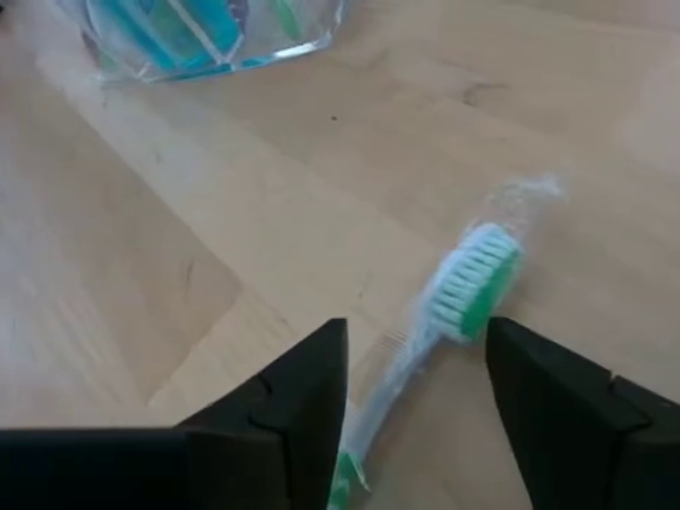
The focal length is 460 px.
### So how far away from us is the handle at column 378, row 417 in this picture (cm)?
10.8 cm

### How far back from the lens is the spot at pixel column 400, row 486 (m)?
0.099 m

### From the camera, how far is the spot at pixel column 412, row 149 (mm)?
141 mm

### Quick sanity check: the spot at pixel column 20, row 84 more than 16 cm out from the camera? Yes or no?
yes

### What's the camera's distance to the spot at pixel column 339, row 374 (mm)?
89 mm

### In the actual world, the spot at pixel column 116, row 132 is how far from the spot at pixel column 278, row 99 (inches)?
3.7 in

